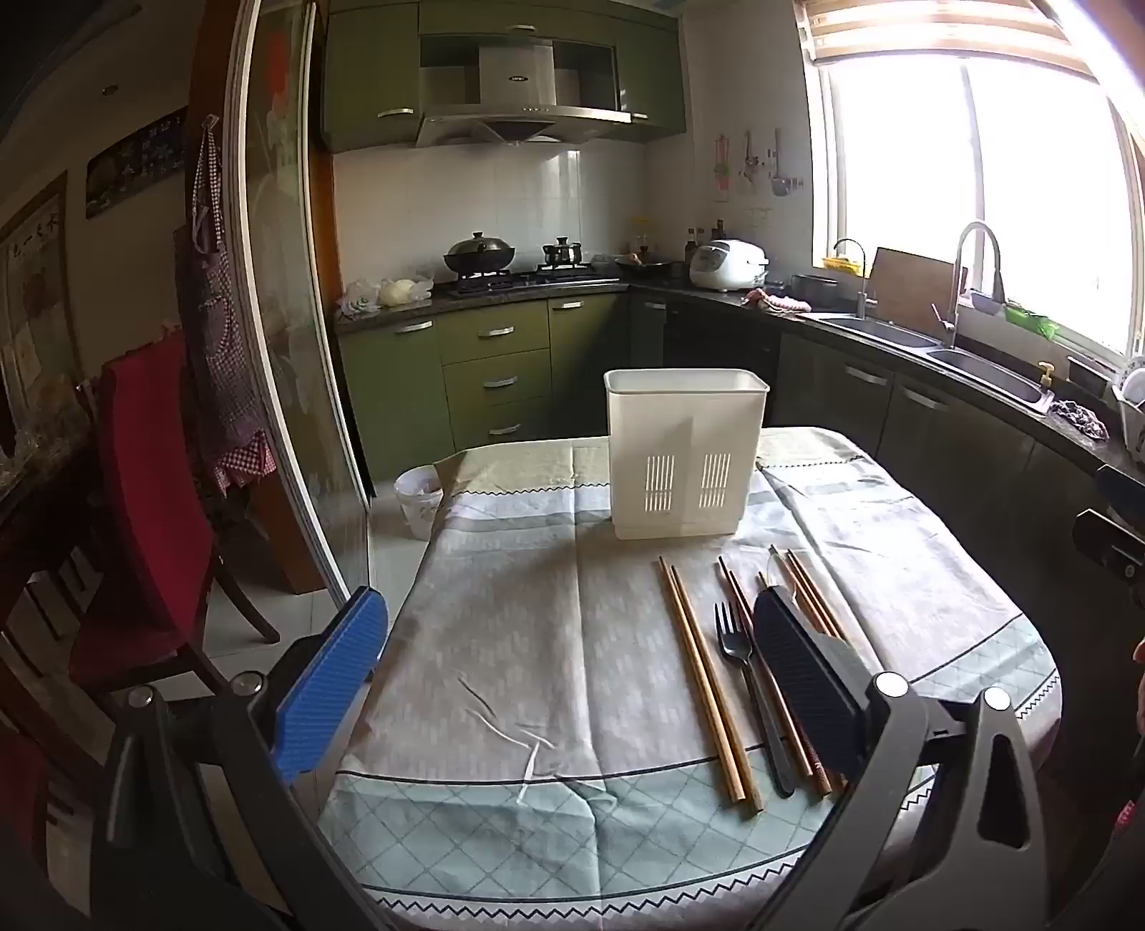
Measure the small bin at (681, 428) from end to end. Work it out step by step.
Physical span ≈ 16.5 cm
Edges: (686, 368), (690, 535)
Apparent span = √((690 - 686)² + (535 - 368)²) = 167 px
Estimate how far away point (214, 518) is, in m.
1.538
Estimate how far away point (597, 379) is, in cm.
201.1
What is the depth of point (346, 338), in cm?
148.4
